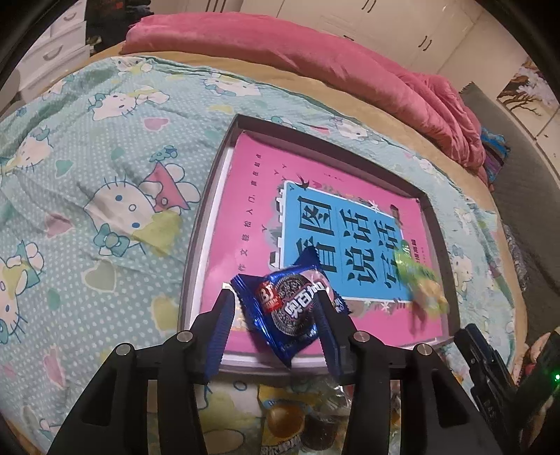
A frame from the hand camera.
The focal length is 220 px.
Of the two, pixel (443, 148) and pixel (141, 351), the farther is pixel (443, 148).
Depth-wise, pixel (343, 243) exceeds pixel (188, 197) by 3.5 centimeters.
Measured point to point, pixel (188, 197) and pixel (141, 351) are 13.4 centimeters apart.
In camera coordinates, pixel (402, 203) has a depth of 27.9 centimeters.
